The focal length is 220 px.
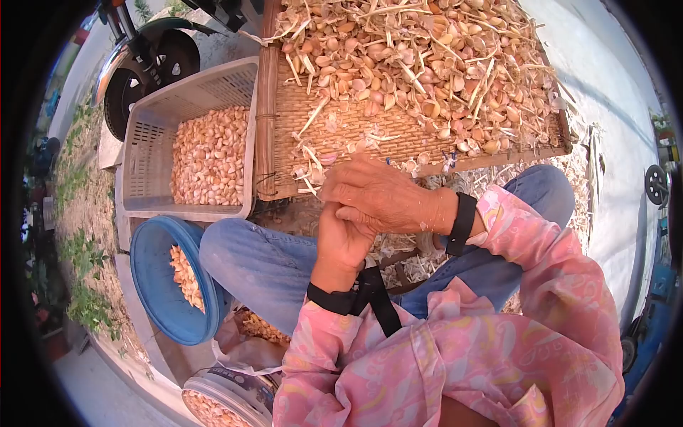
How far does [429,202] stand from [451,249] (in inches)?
2.45

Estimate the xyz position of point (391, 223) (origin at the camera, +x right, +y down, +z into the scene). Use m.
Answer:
(0.039, 0.005, 0.237)

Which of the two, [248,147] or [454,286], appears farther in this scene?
[248,147]

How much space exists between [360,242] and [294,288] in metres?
0.150

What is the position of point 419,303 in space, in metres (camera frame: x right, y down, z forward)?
(0.105, 0.139, 0.332)

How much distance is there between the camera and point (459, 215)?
0.229 meters

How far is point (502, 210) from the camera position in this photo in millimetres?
223

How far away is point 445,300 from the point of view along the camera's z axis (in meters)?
0.285

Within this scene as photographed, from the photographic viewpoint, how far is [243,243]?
0.332 m

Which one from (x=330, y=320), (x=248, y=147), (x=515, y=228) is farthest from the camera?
(x=248, y=147)

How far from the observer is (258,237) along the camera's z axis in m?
0.356

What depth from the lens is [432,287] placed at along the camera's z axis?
352mm

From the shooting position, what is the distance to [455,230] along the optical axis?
23.3cm

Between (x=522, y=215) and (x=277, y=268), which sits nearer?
(x=522, y=215)

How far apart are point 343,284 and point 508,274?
26.5cm

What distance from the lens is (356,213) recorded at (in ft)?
0.802

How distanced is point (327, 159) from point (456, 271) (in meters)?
0.289

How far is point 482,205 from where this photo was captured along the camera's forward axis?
23.1 cm

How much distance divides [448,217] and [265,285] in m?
0.290

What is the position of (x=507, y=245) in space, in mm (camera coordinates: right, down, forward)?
(188, 32, 220)

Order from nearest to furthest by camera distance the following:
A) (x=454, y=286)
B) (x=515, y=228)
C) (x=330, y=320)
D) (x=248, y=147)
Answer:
(x=515, y=228) < (x=330, y=320) < (x=454, y=286) < (x=248, y=147)

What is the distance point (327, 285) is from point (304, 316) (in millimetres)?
59

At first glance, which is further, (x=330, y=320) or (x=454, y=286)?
(x=454, y=286)
